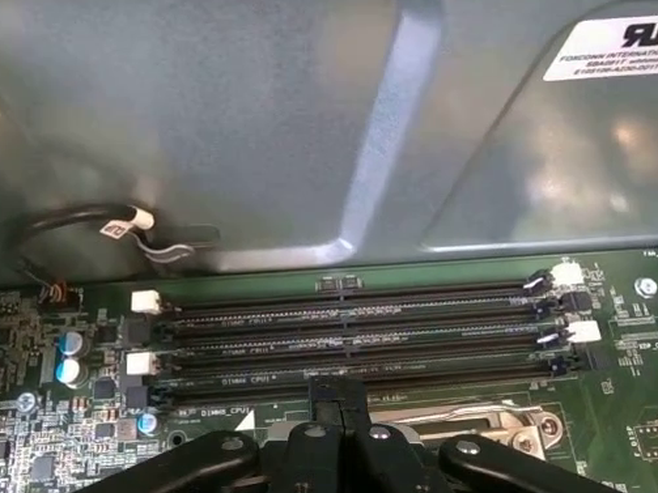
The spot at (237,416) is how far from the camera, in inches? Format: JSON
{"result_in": 6.8}

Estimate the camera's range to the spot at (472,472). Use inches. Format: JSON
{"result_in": 4.1}

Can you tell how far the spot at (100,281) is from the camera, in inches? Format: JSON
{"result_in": 7.3}

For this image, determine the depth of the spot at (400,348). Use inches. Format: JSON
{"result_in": 7.3}

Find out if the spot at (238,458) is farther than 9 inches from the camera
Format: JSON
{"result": false}

